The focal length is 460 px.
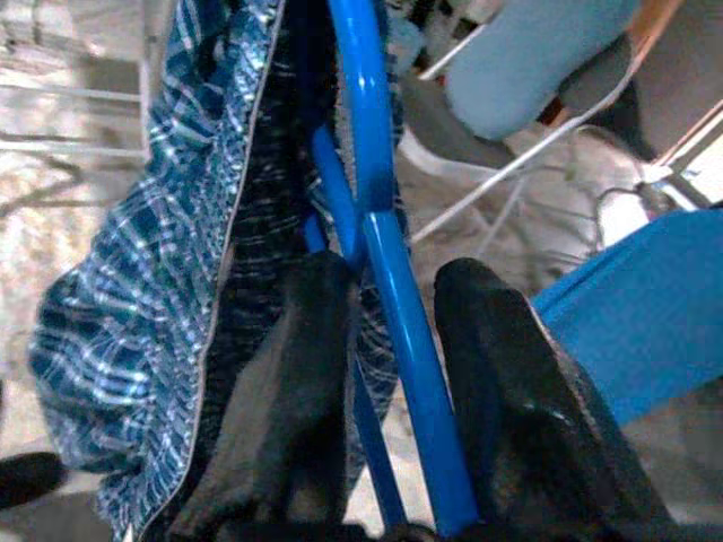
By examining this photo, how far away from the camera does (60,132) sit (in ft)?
3.683

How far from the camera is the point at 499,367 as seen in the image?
0.067 metres

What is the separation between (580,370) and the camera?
2.72 inches

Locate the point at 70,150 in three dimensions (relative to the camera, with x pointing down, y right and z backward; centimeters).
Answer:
(-26.5, -68.0, -106.9)

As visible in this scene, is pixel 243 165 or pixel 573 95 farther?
pixel 573 95

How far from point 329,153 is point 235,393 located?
0.328 feet

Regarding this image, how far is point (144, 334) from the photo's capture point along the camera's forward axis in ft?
0.671

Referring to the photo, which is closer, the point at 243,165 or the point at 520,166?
the point at 243,165

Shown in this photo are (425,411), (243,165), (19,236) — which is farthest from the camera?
(19,236)

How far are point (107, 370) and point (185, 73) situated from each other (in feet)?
0.455

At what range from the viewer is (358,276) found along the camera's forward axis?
106 mm

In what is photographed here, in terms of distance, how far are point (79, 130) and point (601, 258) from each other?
1.211 m

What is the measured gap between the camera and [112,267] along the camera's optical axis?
0.207 m

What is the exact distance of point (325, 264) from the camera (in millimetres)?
97

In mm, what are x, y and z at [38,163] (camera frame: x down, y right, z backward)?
(-227, -728, -1032)

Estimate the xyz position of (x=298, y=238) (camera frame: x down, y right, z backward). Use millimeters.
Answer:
(-10, -24, -179)

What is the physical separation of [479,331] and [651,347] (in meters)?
0.722

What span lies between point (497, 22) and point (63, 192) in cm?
107.1

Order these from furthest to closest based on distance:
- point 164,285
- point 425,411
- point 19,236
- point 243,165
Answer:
point 19,236 → point 164,285 → point 243,165 → point 425,411

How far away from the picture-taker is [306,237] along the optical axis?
0.178m

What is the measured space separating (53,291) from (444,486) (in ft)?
0.770

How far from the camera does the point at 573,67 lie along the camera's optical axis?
955 millimetres

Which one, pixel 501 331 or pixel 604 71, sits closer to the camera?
pixel 501 331
